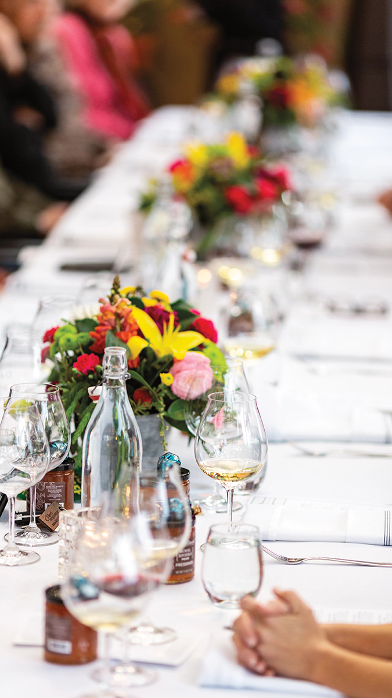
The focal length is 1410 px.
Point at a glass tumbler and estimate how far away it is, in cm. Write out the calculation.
Pixel: (232, 564)
Endpoints: (226, 608), (237, 525)
Apparent size = sqrt((237 - 226)^2 + (608 - 525)^2) = 84 px
True size: about 9.9 cm
Distance from the camera = focal length * true size / apparent size = 1410 * 9.9 / 84 = 166.2 cm
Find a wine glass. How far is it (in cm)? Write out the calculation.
Pixel: (161, 534)
Endpoints: (150, 644), (168, 453)
Apparent size = sqrt((168 - 150)^2 + (644 - 453)^2) = 192 px
True size: about 22.0 cm
Distance from the camera = focal length * true size / apparent size = 1410 * 22.0 / 192 = 161.6 cm
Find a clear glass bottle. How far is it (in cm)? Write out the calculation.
Pixel: (111, 436)
Endpoints: (100, 505), (119, 347)
Apparent size = sqrt((119 - 100)^2 + (505 - 347)^2) = 159 px
True size: about 21.5 cm
Distance from the camera = focal length * true size / apparent size = 1410 * 21.5 / 159 = 190.7 cm
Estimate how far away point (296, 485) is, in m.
2.20
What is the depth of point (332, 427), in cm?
246.3
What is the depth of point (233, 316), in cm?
267.5
